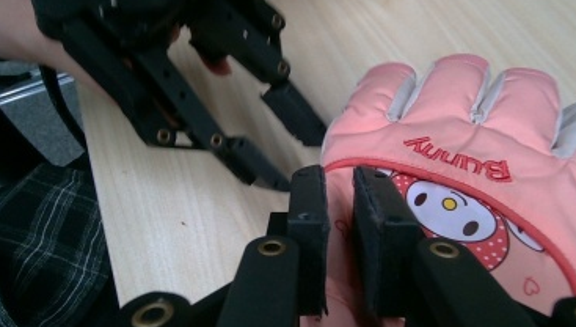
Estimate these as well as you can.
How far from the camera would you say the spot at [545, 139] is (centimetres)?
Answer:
11.7 centimetres
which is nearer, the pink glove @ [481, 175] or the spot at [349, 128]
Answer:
the pink glove @ [481, 175]
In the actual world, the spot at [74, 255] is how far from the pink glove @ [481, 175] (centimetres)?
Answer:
28.9 centimetres
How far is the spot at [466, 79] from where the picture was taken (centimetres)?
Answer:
14.6 centimetres
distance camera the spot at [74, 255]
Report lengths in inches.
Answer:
10.7 inches
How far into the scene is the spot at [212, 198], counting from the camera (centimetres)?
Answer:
21.1 centimetres
